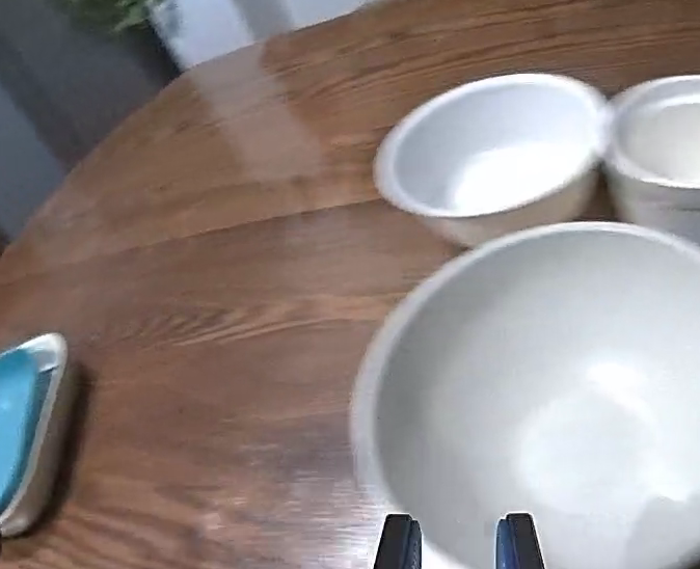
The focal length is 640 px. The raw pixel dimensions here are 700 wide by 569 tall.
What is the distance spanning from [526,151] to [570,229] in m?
0.132

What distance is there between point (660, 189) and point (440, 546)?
159mm

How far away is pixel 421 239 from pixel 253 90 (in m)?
0.336

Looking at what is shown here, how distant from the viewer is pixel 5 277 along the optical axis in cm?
60.6

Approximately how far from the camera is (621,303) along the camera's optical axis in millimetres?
232

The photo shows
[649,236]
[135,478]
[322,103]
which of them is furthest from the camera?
[322,103]

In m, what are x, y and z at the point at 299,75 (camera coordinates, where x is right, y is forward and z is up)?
(-0.053, 0.590, 0.200)

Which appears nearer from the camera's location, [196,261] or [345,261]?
[345,261]

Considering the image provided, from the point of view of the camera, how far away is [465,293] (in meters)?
0.247

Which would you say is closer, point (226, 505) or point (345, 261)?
point (226, 505)

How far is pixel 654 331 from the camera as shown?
0.739 ft

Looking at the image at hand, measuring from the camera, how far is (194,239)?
465 mm

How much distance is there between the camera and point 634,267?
0.739ft

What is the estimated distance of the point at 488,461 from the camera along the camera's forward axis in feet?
0.770

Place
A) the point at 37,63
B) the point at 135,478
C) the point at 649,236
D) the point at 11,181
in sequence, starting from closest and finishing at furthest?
the point at 649,236, the point at 135,478, the point at 37,63, the point at 11,181

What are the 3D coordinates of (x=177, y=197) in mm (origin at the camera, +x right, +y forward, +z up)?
(-146, 524, 74)

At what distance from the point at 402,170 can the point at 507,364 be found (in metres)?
0.133

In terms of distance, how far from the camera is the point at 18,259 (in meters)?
0.621

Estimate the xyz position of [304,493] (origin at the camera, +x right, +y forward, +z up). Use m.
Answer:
(-0.022, 0.278, -0.093)

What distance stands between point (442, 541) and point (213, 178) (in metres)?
0.396

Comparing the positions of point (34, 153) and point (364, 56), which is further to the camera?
point (34, 153)

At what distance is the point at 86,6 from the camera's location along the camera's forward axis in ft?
4.247

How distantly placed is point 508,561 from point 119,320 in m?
0.397
